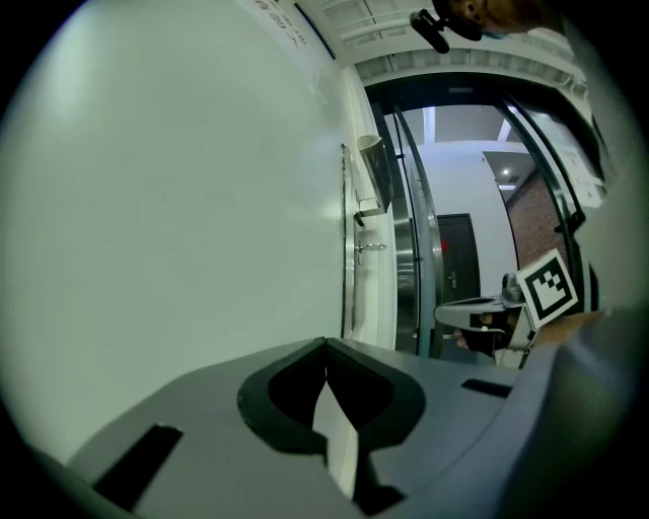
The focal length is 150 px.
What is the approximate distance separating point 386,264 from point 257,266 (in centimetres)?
27.4

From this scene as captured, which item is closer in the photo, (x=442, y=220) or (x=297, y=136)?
(x=297, y=136)

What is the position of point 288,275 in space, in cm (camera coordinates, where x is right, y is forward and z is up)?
(-2.9, 11.8, -1.2)

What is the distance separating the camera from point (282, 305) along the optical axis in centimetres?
11.0

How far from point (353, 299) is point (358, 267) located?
5.4 cm

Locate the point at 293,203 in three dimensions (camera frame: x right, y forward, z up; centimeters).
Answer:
(-2.7, 12.7, 4.9)

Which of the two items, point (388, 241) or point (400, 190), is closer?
point (388, 241)

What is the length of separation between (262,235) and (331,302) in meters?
0.120

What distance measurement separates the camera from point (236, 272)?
0.079 metres

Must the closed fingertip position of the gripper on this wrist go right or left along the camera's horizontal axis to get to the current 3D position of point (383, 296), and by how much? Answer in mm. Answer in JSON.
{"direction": "right", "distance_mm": 109}

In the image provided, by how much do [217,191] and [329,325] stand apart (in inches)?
6.67

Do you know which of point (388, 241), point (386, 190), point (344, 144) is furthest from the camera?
point (388, 241)

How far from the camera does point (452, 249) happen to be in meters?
2.535

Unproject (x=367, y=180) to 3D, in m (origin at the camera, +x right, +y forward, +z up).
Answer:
(0.095, 0.310, 0.175)

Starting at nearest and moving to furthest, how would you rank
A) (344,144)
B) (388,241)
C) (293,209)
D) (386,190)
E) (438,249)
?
(293,209)
(386,190)
(344,144)
(388,241)
(438,249)

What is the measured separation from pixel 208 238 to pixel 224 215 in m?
0.016

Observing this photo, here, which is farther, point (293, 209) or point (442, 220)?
point (442, 220)

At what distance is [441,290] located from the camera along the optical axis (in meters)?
0.487

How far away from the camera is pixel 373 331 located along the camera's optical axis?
10.42 inches

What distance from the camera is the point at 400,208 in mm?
574

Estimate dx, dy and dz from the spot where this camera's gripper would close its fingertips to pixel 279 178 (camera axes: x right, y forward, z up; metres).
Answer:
(-0.044, 0.000, 0.117)

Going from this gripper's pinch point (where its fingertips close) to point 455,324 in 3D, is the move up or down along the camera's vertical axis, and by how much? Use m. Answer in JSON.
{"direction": "down", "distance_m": 0.034}

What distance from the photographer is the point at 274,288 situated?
0.342 feet

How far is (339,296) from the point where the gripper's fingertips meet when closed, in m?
0.093

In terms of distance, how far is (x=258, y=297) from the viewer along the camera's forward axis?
0.091 meters

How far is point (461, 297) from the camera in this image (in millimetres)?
2363

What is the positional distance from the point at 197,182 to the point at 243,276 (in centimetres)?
5.6
